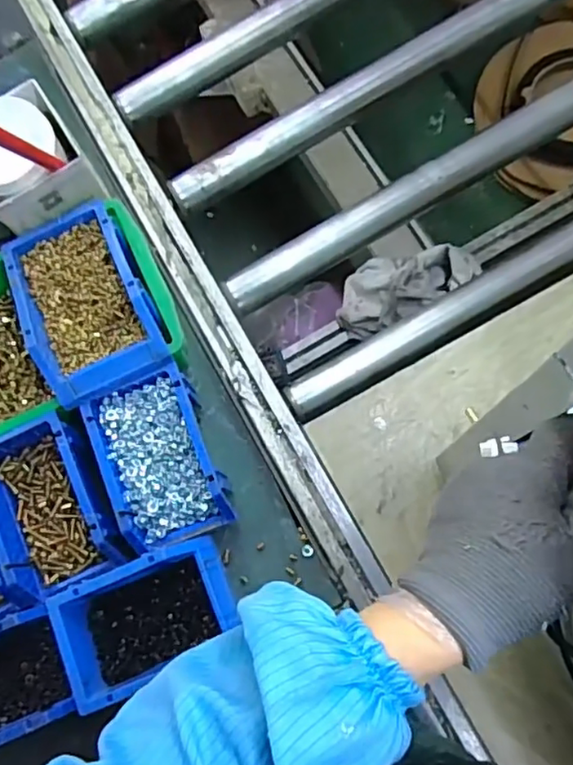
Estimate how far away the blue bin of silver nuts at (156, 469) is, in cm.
58.4
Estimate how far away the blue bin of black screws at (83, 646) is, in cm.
55.5
